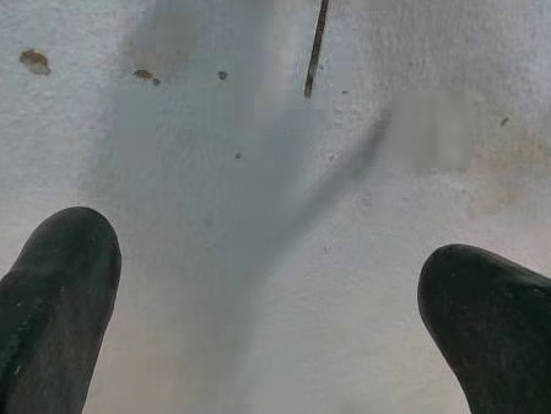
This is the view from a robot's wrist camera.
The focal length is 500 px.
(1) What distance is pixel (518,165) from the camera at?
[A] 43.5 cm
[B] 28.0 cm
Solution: [B]
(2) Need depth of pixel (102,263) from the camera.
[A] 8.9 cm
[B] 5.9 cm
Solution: [A]
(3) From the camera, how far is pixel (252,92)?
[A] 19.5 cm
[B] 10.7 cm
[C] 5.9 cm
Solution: [A]
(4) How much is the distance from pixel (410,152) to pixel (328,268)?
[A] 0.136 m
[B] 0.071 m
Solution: [B]
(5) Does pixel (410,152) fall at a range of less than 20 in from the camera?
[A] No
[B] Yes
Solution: [B]
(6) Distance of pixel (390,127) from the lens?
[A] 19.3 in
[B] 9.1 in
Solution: [B]
